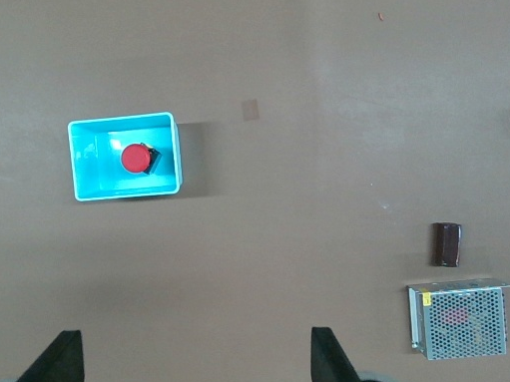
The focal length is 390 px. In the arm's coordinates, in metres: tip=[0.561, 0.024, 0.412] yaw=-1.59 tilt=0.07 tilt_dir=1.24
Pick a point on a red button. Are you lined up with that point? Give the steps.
Red button: pixel (135, 158)
Where the gripper would land: (236, 214)
Offset right in the picture: about -0.127 m
Offset up in the picture: about 0.085 m
Picture right, in the arm's axes = (cos(yaw), sin(yaw)) = (cos(-1.59), sin(-1.59)) = (-0.019, -1.000)
Picture up, in the arm's axes = (-sin(yaw), cos(yaw)) = (1.000, -0.019)
Move = offset right * picture right + offset up * picture up = -0.127 * (-0.019, -1.000) + 0.085 * (1.000, -0.019) = (0.087, 0.125) m
Target = tip + move = (0.561, 0.024) + (0.087, 0.125) = (0.648, 0.149) m
Length of the move = sqrt(0.087^2 + 0.125^2) = 0.152 m
Lined up (within 0.02 m)? 0.152 >= 0.02, so no
